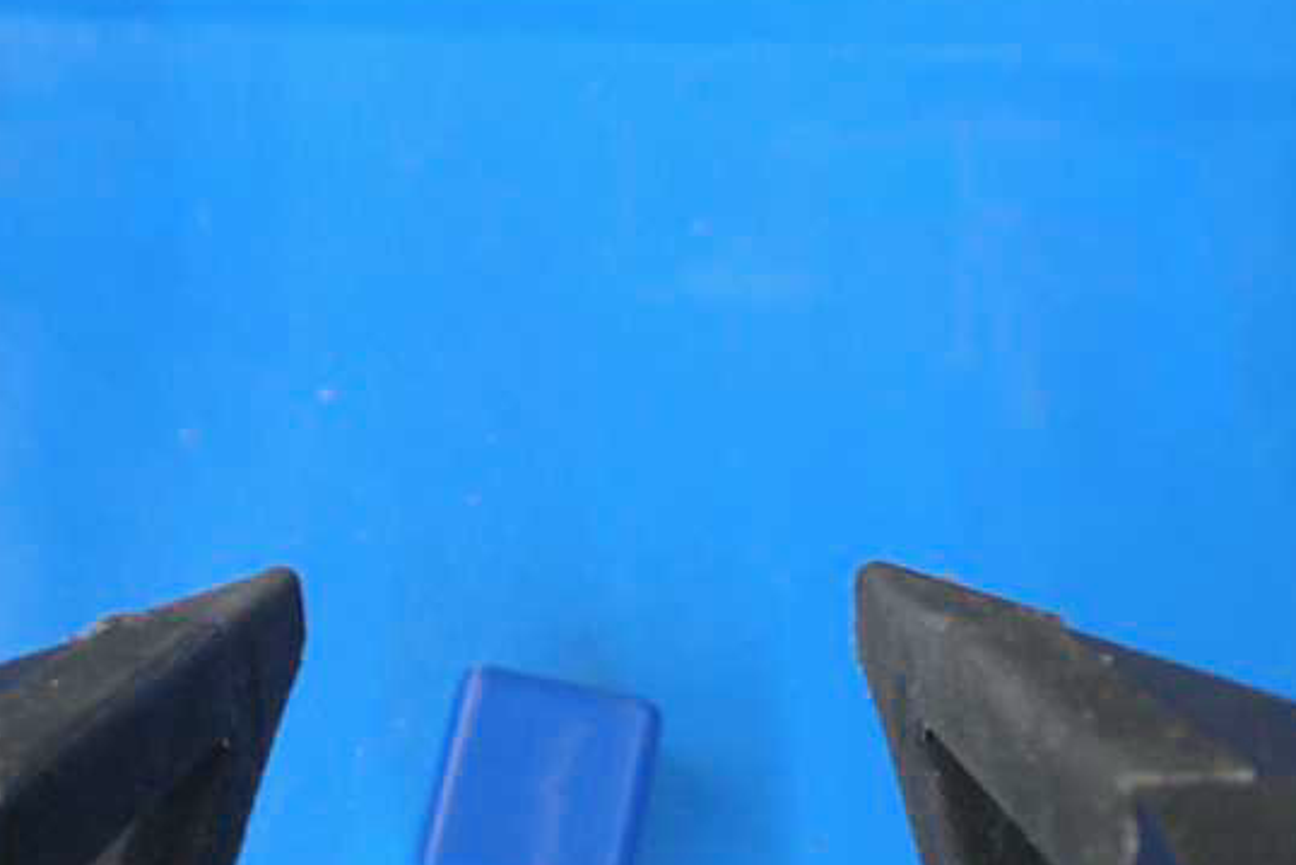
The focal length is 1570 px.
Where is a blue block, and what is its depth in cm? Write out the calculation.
Location: (543, 793)
Edge pixels: (437, 776), (638, 818)
Apparent size = √((638 − 437)² + (818 − 776)²) = 205 px
True size ≈ 3.8 cm
Depth = focal length × true size / apparent size = 1570 × 3.8 / 205 = 29.1 cm
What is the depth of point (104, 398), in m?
0.35
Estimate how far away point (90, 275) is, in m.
0.36
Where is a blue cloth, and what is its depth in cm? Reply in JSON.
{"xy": [622, 242], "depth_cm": 36.4}
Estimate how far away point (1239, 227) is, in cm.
36.6
